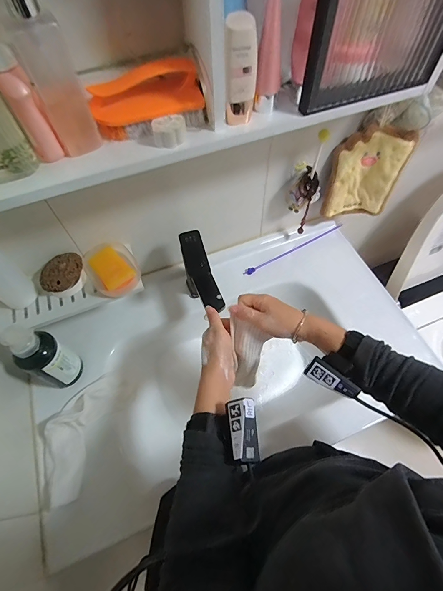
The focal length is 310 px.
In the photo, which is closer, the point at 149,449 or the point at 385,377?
the point at 385,377

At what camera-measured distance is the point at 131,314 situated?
2.361ft

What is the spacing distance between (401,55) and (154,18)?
1.047 feet

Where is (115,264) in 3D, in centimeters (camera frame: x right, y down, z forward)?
(-20.3, -6.0, 59.2)

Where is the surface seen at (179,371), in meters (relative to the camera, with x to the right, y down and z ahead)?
(-0.100, 0.184, 0.748)

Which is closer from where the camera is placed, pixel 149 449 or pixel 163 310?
pixel 149 449

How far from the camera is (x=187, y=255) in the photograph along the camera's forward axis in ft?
1.944

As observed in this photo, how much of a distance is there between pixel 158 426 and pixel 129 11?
68.8cm

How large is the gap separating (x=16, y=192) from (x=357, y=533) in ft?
1.535

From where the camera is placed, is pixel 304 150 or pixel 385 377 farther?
pixel 304 150

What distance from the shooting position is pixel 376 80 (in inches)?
16.64

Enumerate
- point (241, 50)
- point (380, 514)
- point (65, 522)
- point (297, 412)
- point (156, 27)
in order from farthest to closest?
point (297, 412) > point (65, 522) > point (156, 27) > point (241, 50) > point (380, 514)

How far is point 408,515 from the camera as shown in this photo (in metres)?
0.199

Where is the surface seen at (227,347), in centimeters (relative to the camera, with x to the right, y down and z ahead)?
(0.9, 7.5, 44.3)

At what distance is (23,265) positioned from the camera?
1.832ft

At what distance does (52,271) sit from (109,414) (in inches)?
11.52

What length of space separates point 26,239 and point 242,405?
0.457 meters

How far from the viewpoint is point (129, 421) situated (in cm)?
62.6

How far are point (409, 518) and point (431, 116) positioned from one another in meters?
0.654

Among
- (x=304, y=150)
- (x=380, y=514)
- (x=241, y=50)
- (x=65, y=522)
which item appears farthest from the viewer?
(x=304, y=150)

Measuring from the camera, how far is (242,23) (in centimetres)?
32.6

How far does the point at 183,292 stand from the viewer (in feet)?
2.389

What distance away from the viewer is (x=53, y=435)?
54.9 centimetres
